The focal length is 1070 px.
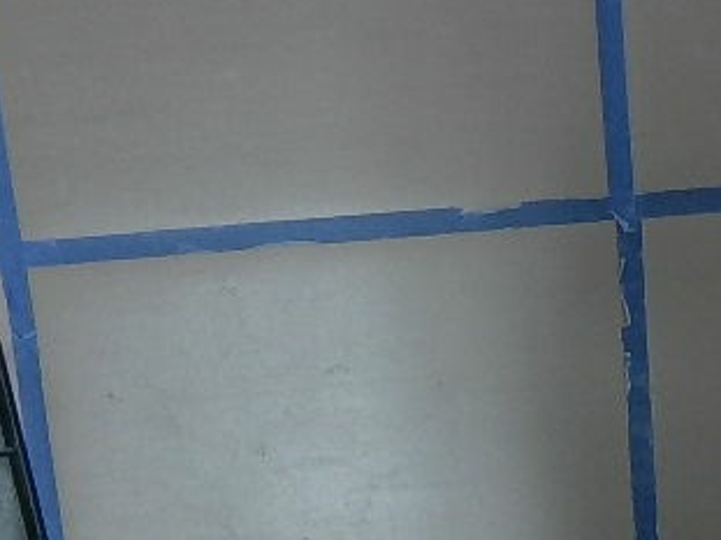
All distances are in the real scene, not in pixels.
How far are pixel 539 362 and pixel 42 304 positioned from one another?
0.198 m

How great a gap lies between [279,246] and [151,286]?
0.053m

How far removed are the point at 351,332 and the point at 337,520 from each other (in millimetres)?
78

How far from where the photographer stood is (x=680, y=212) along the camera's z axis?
0.413m

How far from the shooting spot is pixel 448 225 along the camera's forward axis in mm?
425

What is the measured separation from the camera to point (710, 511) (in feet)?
1.377

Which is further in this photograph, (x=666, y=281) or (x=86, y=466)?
(x=86, y=466)

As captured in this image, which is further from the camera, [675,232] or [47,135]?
[47,135]

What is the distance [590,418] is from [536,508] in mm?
43

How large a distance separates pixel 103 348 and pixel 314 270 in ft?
0.296

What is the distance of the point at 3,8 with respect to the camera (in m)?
0.440

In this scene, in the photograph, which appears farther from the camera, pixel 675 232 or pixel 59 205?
pixel 59 205

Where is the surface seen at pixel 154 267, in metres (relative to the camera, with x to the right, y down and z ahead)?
(-0.080, 0.000, 0.440)

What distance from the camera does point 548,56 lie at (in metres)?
0.416

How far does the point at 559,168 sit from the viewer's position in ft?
1.371

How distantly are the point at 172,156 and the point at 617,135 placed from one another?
0.568 ft

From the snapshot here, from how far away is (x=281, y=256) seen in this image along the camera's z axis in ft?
1.423

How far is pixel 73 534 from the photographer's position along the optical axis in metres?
0.452

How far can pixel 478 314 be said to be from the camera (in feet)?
1.397

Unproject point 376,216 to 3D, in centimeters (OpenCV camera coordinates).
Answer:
(0.7, -2.1, 42.8)

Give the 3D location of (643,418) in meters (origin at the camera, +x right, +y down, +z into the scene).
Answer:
(0.113, 0.059, 0.421)
